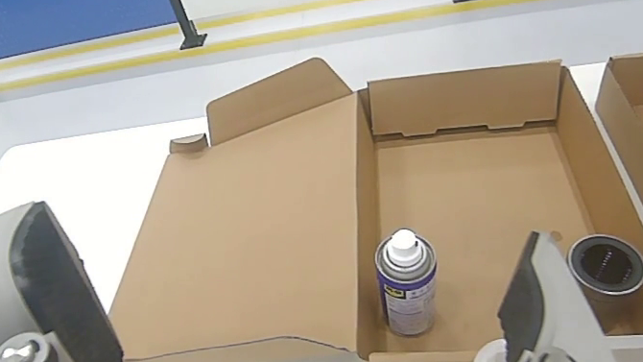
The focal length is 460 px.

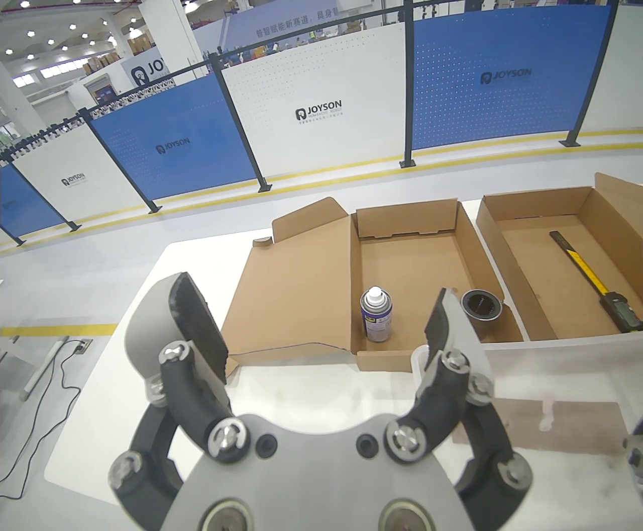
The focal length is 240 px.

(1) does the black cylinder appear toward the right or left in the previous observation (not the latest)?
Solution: right
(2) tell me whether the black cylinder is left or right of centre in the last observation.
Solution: right
